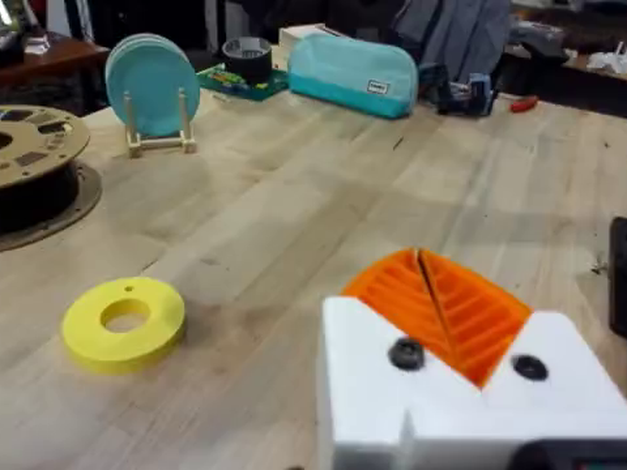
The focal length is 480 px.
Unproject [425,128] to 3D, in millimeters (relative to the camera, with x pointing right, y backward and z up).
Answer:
(172, -741, 164)

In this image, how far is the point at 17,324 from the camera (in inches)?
14.30

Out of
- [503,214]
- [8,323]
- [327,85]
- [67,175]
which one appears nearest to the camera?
[8,323]

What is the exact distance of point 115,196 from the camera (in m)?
0.52

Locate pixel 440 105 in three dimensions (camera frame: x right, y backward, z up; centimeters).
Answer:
(20.8, -78.7, 21.3)

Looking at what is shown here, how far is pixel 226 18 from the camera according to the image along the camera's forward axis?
2502 millimetres

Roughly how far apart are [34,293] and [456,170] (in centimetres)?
50.5

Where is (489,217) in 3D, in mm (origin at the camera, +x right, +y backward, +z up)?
(198, -541, 20)

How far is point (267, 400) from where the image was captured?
326mm

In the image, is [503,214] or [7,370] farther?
[503,214]

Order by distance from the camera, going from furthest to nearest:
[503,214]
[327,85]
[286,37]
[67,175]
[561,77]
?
1. [561,77]
2. [286,37]
3. [327,85]
4. [503,214]
5. [67,175]

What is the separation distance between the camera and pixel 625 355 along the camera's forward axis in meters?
0.39

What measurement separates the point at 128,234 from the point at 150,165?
0.15 m

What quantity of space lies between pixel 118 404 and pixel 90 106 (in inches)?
95.21

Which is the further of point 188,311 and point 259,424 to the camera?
point 188,311

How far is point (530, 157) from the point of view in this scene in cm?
68.0

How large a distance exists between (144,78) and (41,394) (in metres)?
0.42

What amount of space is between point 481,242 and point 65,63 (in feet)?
3.88

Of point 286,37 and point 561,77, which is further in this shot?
point 561,77

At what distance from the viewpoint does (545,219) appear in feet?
1.79

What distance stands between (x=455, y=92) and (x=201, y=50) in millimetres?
1934

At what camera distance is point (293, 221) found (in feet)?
1.67

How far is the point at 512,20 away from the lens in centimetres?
188.0
